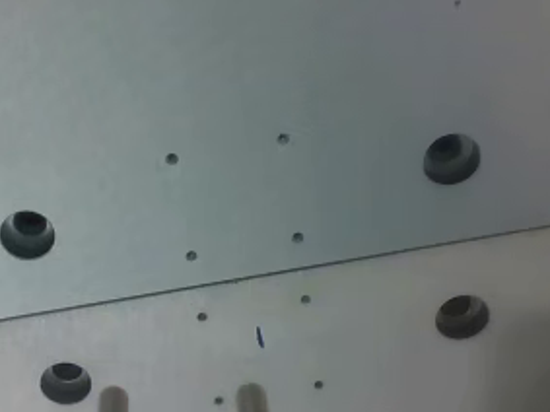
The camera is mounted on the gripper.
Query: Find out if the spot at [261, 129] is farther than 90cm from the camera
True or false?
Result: false
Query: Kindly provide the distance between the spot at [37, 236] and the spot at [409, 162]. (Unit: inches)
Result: The estimated distance from the spot at [409, 162] to the spot at [37, 236] is 4.9in.
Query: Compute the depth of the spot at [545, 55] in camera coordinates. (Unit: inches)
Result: The spot at [545, 55] sits 15.2in from the camera.
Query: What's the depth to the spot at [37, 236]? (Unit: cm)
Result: From the viewpoint of this photo, the spot at [37, 236] is 39.0cm away.
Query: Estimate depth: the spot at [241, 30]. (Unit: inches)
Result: The spot at [241, 30] has a depth from the camera of 14.5in.
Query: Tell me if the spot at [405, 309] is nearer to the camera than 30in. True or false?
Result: true
